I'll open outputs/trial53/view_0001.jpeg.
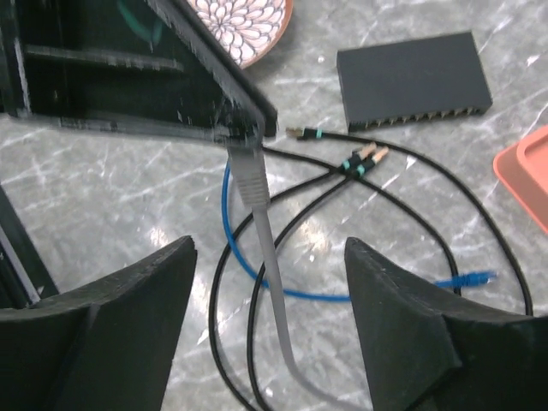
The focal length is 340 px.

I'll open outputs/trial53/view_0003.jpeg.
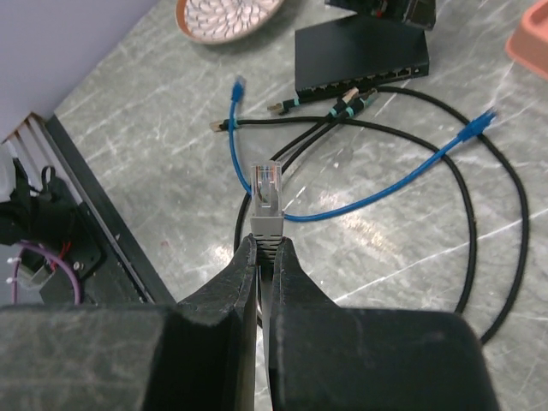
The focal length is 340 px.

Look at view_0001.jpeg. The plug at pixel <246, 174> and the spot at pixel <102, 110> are 0.059 meters apart.
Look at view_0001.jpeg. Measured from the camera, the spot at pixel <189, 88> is 0.119 meters away.
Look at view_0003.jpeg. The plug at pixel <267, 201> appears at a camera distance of 0.132 meters.
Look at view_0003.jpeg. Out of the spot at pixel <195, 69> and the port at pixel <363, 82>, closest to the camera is the port at pixel <363, 82>.
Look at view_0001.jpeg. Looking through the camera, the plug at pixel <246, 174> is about 0.138 meters away.
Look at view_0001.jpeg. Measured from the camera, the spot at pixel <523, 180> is 0.339 meters away.
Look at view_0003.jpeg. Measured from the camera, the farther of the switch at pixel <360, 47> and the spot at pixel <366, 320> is the switch at pixel <360, 47>.
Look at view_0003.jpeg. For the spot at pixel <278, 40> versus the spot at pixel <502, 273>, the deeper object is the spot at pixel <278, 40>.
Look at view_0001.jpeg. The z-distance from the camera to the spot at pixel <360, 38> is 0.437 meters.
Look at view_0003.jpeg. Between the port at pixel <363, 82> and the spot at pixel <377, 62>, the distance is 0.026 meters.
